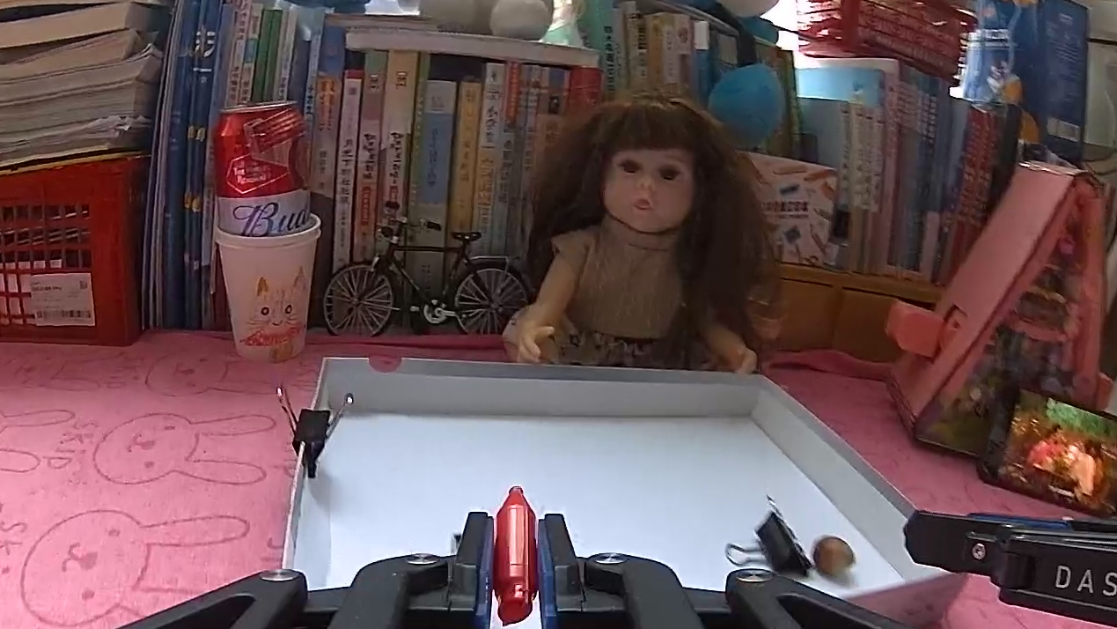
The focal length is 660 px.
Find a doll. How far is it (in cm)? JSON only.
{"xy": [649, 262], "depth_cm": 47.0}
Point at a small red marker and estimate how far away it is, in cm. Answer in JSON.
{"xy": [517, 524], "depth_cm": 14.1}
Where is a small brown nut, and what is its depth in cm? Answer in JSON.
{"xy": [834, 556], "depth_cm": 29.4}
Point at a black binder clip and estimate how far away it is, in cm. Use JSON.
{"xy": [312, 429], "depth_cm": 30.4}
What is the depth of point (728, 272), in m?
0.465
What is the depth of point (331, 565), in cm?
26.2
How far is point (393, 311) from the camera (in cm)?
52.0
